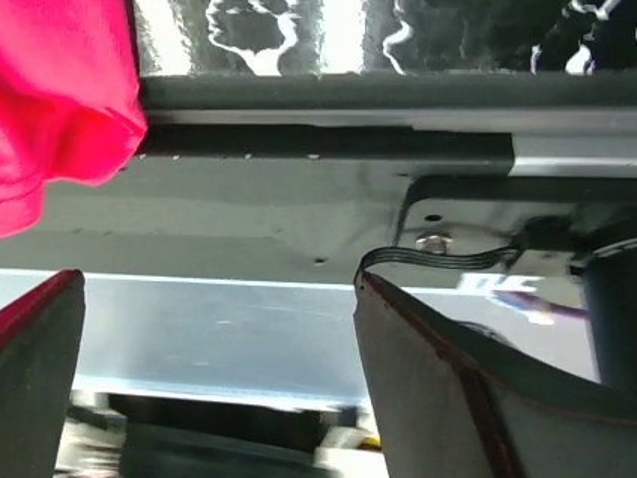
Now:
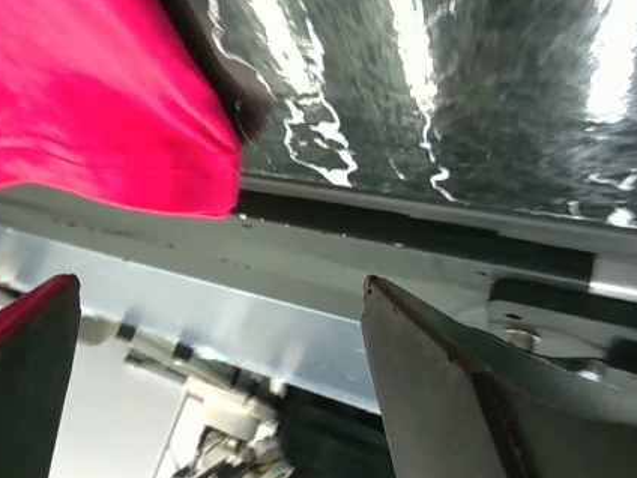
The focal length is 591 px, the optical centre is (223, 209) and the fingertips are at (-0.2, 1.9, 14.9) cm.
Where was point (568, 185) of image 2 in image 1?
[539, 22]
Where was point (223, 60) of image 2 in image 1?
out of view
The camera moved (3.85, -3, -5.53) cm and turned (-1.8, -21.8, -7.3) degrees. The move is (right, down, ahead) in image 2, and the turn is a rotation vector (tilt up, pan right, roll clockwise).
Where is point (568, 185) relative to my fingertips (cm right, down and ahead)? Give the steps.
Match in image 1: (539, 22)
Lens distortion: small
Corrected for the turn = (539, 22) rotated by (1.8, 21.8, 7.3) degrees = (970, 1)
Disparity in x = 970 − 568 = 402 px
Pixels from centre = 970 − 223 = 747 px
Depth = (focal length × move right − pixels from centre × move ahead) / disparity = (591 × 3.85 − 747 × (-5.53)) / 402 = (2275.35 − (-4130.91)) / 402 = 6406.26 / 402 = 15.9 cm
Right of the camera = (x − centre x) × depth / focal length = (568 − 223) × 15.9 / 591 = 9.3 cm
Down from the camera = (y − centre y) × depth / focal length = (185 − 209) × 15.9 / 591 = -0.6 cm
Offset = (right, down, depth) − fingertips = (9.3, -0.6, 15.9) − (-0.2, 1.9, 14.9) = (9.5, -2.5, 1.0) cm
If I closed now, would that point be between the fingertips? no
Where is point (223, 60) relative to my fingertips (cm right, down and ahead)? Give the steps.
Match in image 1: out of view, so can't triangulate
Depth ≈ 16.7 cm
Right of the camera = (x − centre x) × depth / focal length = (223 − 223) × 16.7 / 591 = 0.0 cm
Down from the camera = (y − centre y) × depth / focal length = (60 − 209) × 16.7 / 591 = -4.2 cm
Offset = (right, down, depth) − fingertips = (0.0, -4.2, 16.7) − (-0.2, 1.9, 14.9) = (0.2, -6.1, 1.8) cm
If I closed now, would that point be between the fingertips? no
